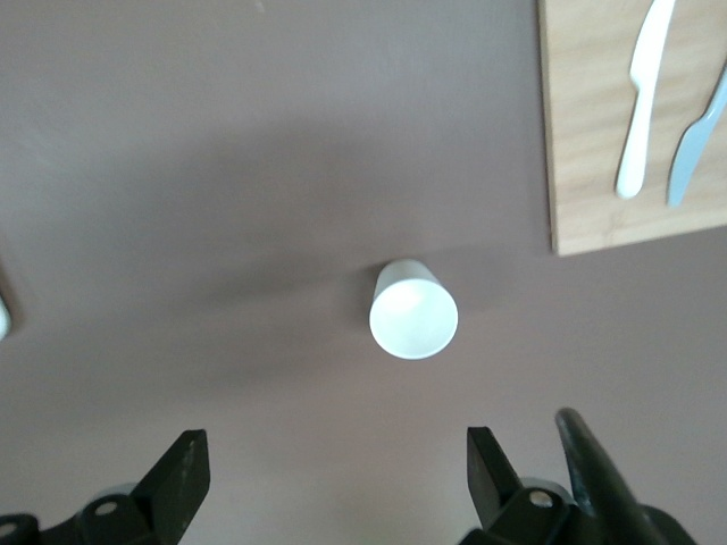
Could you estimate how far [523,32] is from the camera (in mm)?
373

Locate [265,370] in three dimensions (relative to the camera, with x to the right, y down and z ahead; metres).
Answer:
(-0.112, 0.107, 0.490)

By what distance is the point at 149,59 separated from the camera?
37.6 cm

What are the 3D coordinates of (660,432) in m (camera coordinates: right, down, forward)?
(0.359, 0.193, 0.531)

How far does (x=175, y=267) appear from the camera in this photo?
44.4 cm

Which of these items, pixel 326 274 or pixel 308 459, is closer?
pixel 326 274

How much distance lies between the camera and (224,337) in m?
0.474

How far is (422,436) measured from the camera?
0.527m

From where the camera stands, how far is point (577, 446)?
0.118 metres

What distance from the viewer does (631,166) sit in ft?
1.314

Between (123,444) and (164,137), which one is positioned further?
(123,444)

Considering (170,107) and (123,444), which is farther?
(123,444)

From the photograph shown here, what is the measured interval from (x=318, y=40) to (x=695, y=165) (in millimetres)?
362

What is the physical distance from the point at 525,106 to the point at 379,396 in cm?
33.8

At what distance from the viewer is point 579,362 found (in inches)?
19.44

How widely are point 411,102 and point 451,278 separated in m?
0.177

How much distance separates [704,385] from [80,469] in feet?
2.480
